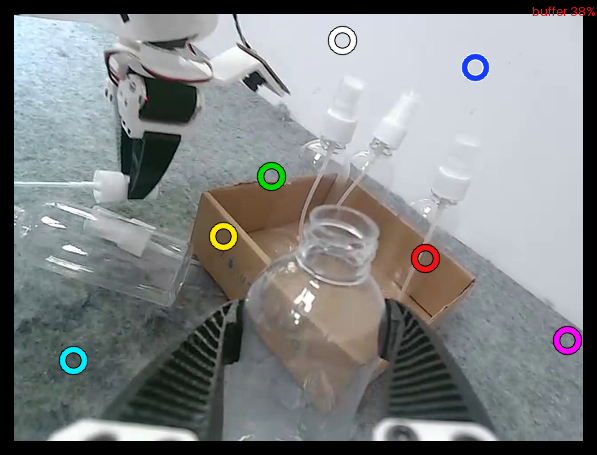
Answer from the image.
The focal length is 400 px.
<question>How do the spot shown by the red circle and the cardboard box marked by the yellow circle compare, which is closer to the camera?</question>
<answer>The cardboard box marked by the yellow circle</answer>
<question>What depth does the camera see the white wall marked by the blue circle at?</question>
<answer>~42.5 cm</answer>
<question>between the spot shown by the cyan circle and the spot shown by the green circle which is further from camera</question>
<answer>The spot shown by the green circle</answer>
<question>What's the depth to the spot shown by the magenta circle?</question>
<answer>~39.6 cm</answer>
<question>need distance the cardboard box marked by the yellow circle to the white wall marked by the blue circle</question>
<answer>~33.3 cm</answer>
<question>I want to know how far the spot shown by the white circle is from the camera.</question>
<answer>~51.2 cm</answer>
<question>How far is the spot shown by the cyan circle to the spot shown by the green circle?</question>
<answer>~27.1 cm</answer>
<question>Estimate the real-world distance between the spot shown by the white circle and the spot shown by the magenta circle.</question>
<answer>~42.4 cm</answer>
